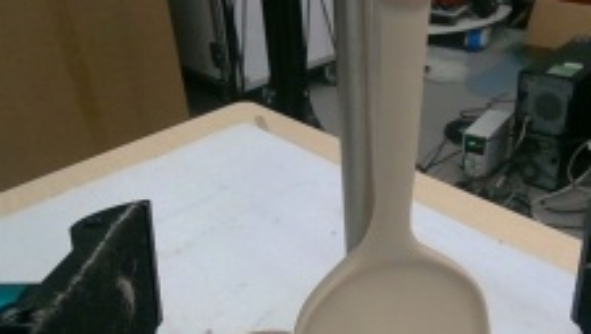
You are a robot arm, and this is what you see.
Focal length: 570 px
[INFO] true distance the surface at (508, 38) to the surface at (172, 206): 278 cm
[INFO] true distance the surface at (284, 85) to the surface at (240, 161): 93 cm
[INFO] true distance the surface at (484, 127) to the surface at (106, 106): 126 cm
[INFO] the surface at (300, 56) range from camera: 156 cm
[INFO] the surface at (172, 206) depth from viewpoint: 60 cm
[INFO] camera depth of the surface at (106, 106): 200 cm
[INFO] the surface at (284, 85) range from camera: 158 cm
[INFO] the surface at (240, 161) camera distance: 67 cm
